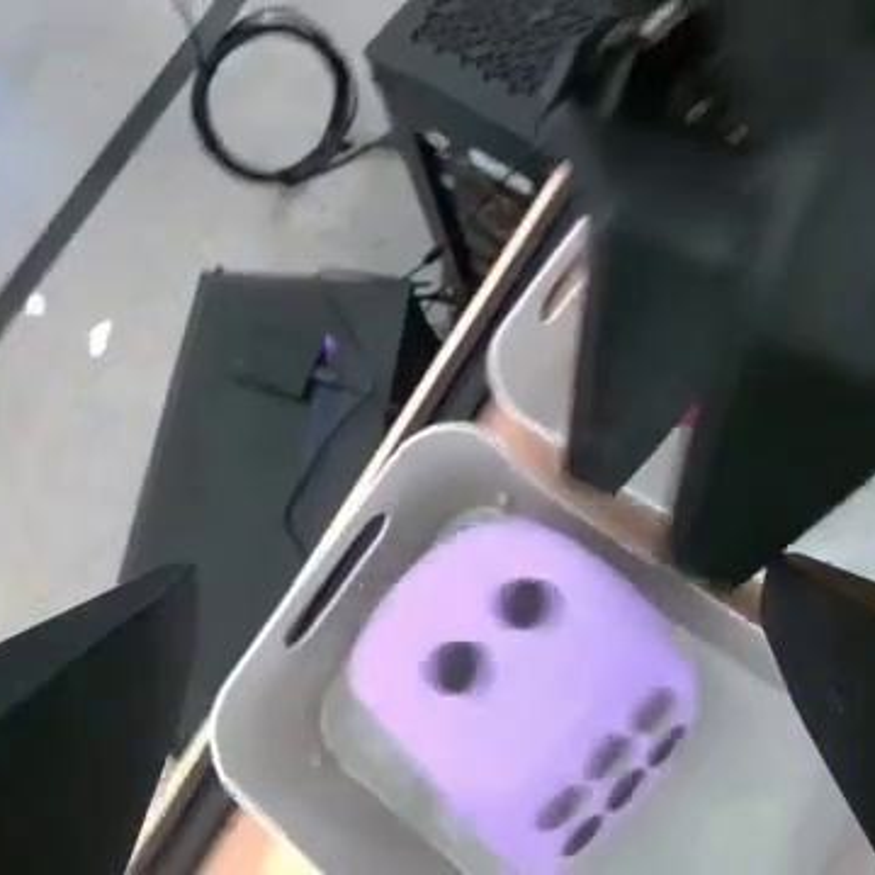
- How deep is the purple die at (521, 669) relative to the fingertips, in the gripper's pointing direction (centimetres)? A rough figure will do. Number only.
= 9
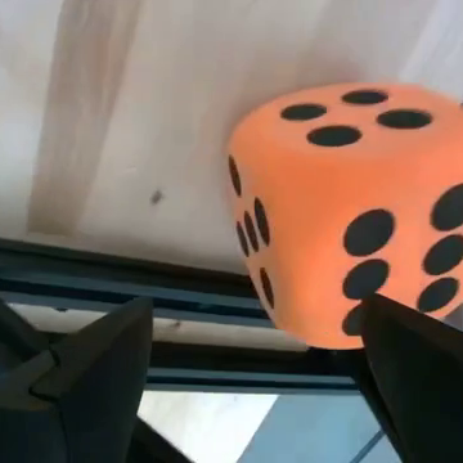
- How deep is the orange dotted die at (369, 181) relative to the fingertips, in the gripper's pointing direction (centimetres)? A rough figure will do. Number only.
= 2
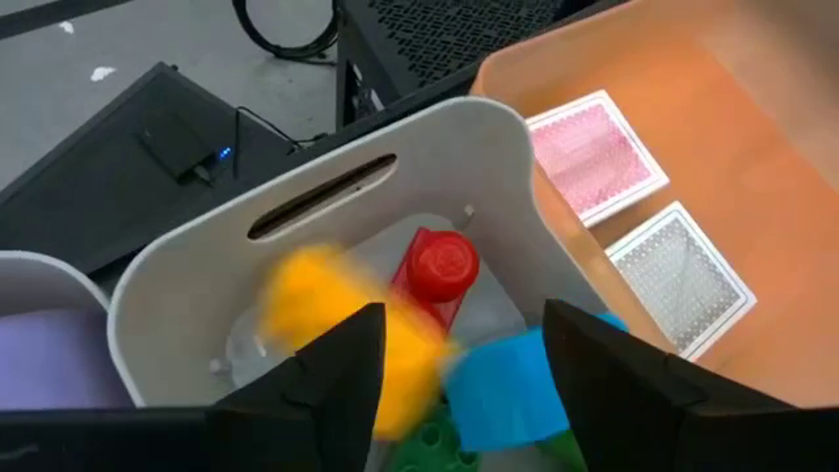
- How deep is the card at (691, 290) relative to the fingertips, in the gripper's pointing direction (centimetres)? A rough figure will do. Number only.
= 9
